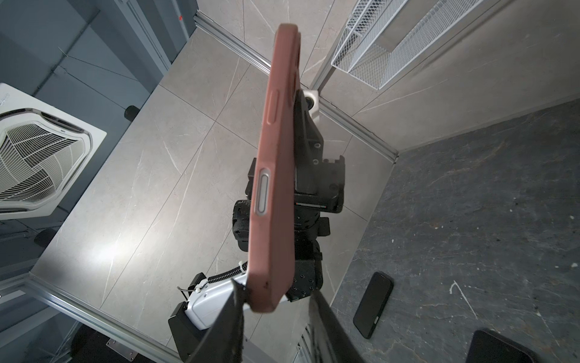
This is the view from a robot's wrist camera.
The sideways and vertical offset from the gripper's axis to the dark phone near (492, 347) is 32.4 centimetres to the right and 25.4 centimetres down.
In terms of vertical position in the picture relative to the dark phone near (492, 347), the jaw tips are further up.
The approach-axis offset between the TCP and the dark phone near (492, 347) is 10.2 centimetres.
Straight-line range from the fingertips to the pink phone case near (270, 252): 2.3 centimetres.
